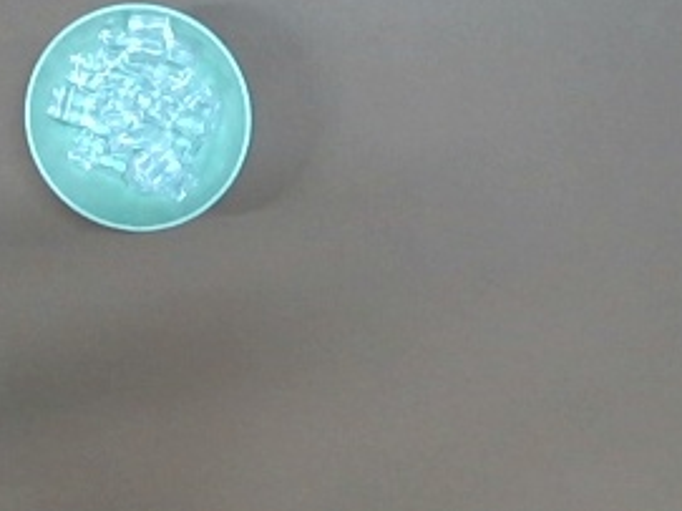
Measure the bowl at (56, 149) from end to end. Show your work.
Actual size ≈ 13.7 cm
Endpoints: (57, 35), (220, 199)
Size in pixels = √((220 − 57)² + (199 − 35)²) = 231 px
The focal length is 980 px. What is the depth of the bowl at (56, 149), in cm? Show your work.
Depth = focal length × actual size / size in pixels = 980 × 13.7 / 231 = 58.1 cm
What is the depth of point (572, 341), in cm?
65.7
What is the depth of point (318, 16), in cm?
61.5
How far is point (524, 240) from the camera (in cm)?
64.3
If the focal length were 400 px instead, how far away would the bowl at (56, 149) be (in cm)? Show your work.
Depth = focal length × actual size / size in pixels = 400 × 13.7 / 231 = 23.7 cm
